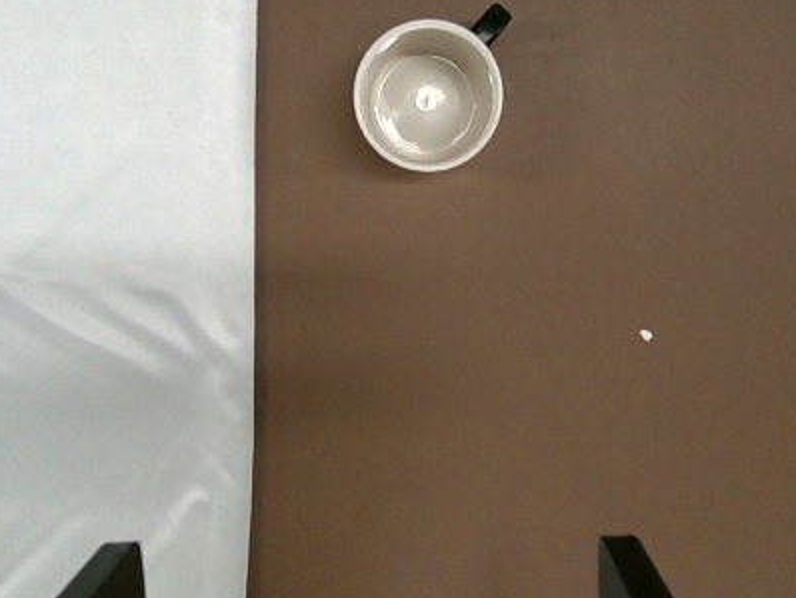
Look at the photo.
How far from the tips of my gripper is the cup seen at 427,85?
roughly 44.7 cm

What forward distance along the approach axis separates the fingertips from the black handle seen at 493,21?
roughly 36.5 cm

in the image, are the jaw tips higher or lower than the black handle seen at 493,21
lower

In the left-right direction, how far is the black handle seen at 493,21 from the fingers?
5.9 cm to the right

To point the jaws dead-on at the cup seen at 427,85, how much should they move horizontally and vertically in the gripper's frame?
1.6 cm to the right and 14.7 cm up

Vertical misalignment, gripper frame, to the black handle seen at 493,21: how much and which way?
18.1 cm up

